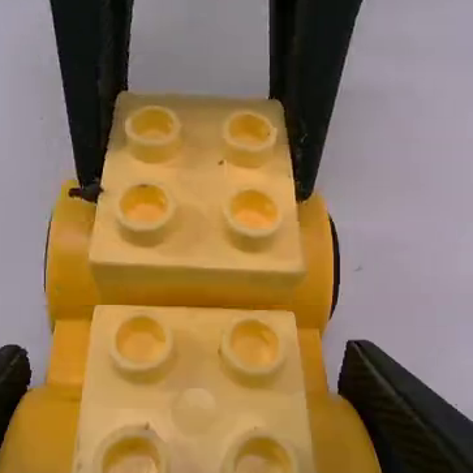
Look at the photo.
What is the two-direction offset between the gripper axis and the raised yellow block near [193, 180] in inches?
=> right by 0.0, up by 1.5
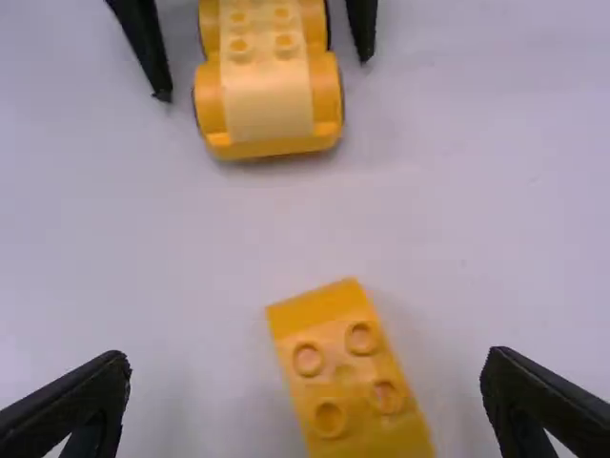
What is the two-direction offset between the gripper axis and the studded block near [348, 383] in inches?
=> right by 0.4, down by 0.3
